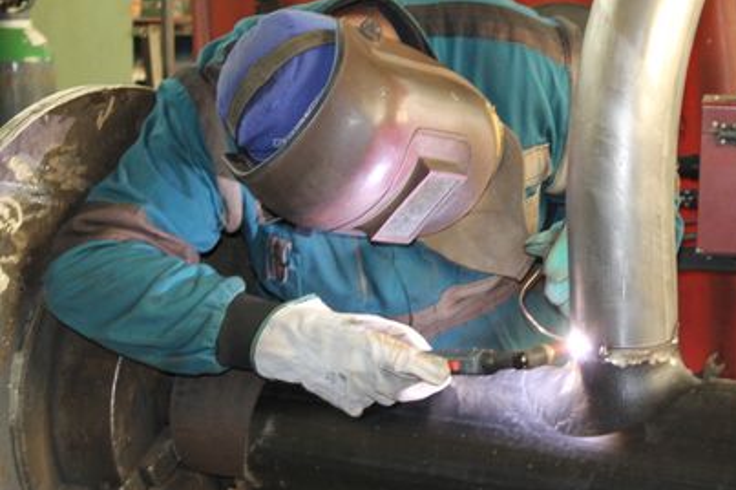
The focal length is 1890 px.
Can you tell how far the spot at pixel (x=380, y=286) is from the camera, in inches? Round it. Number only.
109
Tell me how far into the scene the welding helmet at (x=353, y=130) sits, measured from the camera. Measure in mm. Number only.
2342
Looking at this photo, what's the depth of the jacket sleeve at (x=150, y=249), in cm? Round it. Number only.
257
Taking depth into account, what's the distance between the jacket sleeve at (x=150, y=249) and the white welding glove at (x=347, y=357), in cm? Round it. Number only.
38
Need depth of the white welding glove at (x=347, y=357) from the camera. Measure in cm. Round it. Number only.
236
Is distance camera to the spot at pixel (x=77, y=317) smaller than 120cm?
No.
